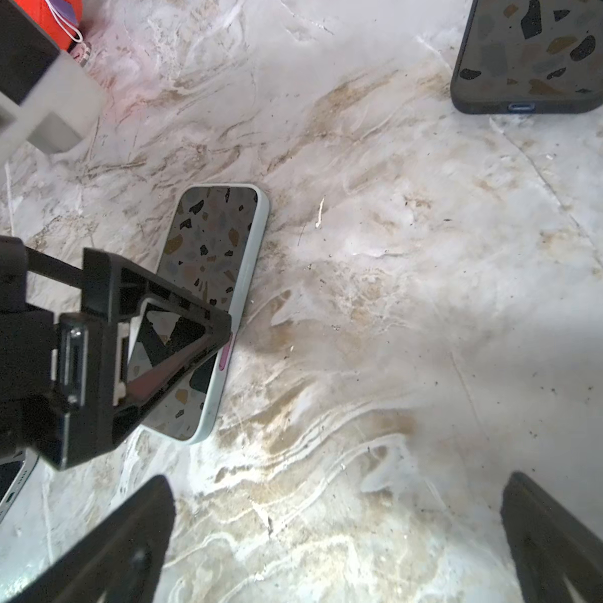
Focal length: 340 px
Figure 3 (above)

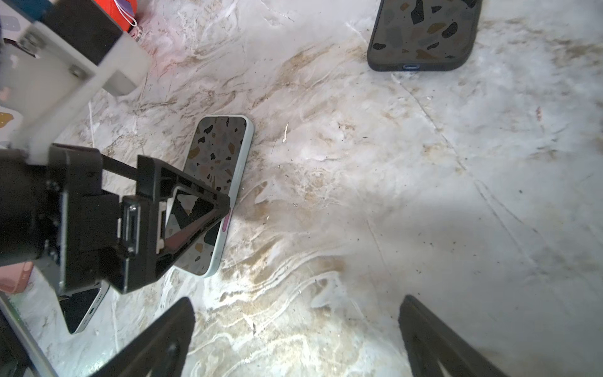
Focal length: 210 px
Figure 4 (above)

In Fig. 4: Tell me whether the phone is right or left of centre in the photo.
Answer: right
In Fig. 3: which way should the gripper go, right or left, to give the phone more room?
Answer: left
